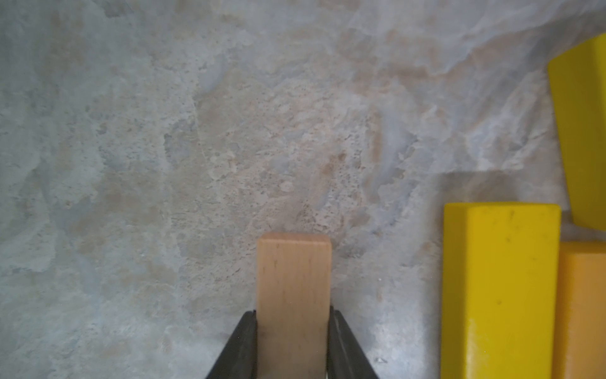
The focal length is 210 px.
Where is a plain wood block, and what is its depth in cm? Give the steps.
Position in the image: (282, 324)
Edge pixels: (257, 305), (329, 306)
Apparent size = sqrt((329 - 257)**2 + (306 - 305)**2) = 72 px
True size ~ 2.7 cm
Distance = focal length * true size / apparent size = 210 * 2.7 / 72 = 7.9 cm
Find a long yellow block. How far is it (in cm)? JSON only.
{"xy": [502, 238], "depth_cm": 7.9}
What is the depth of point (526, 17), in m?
0.08
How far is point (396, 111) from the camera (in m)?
0.09
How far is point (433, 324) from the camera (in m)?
0.10
